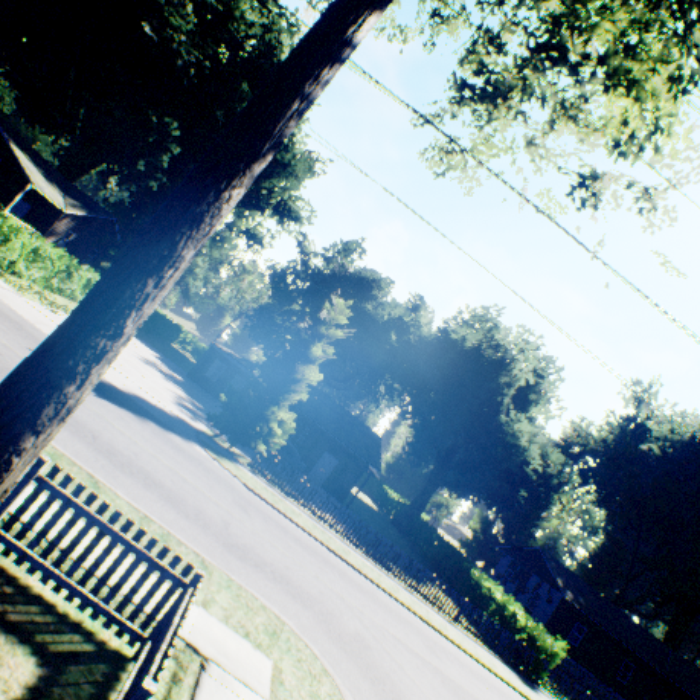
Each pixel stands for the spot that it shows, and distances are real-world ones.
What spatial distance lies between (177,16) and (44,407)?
3887cm

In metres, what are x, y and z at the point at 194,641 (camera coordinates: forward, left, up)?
(7.30, 2.31, -4.33)

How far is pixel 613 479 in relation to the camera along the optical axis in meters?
60.8

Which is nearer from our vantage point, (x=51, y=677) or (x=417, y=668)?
(x=51, y=677)

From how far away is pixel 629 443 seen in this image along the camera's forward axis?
6261cm

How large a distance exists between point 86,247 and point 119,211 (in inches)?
171

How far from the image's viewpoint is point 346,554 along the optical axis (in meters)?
20.2

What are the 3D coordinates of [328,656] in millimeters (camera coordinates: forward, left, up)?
(10288, 443, -6433)

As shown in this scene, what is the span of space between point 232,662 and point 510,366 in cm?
3896

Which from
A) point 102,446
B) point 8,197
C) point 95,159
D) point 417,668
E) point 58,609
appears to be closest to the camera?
point 58,609

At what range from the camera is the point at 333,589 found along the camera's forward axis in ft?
48.7

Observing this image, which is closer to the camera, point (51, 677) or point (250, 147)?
point (250, 147)

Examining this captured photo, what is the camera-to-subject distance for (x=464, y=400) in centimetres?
4126

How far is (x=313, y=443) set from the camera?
1390 inches

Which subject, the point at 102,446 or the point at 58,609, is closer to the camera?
the point at 58,609

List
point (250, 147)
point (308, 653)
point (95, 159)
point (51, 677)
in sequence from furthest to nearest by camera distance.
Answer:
point (95, 159), point (308, 653), point (51, 677), point (250, 147)

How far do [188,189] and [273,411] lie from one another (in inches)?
753

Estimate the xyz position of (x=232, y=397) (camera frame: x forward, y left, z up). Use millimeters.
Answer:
(21727, 5203, -2089)

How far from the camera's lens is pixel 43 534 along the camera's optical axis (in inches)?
247

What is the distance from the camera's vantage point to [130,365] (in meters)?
25.7

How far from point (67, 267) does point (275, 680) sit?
2813 centimetres

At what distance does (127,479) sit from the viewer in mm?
11450

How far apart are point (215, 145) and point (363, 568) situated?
18.9m
